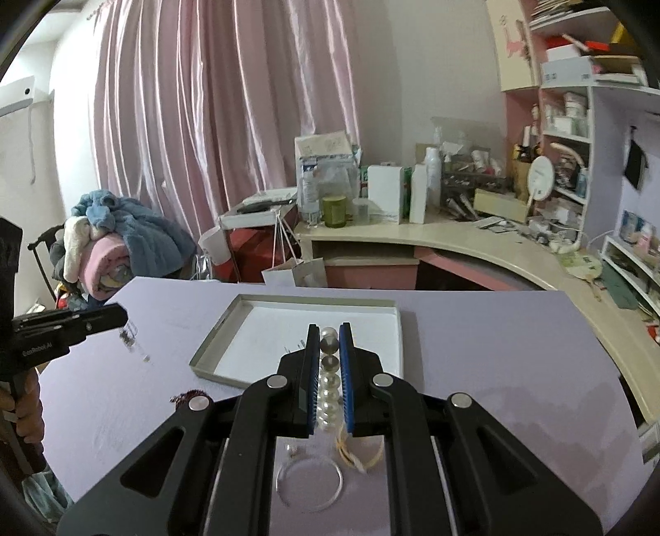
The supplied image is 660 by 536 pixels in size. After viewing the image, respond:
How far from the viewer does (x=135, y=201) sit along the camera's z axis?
1035 millimetres

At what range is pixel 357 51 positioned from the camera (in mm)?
724

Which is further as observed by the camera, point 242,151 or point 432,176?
point 242,151

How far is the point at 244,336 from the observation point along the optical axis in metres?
0.403

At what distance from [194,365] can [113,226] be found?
975mm

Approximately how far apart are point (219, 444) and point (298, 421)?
0.026 metres

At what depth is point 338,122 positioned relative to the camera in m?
0.970

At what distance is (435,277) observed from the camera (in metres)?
0.788

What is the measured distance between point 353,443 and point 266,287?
37.4 cm

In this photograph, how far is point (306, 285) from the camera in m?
0.800

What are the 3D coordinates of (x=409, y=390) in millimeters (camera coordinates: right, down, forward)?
(24, 37, 68)

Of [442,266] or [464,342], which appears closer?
[464,342]

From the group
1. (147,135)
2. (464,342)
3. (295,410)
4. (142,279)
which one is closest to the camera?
(295,410)

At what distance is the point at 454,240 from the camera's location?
0.696m

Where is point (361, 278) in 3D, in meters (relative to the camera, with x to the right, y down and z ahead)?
(0.109, 0.037, 0.856)

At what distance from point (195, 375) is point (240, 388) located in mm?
86

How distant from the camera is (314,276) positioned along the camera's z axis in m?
0.813
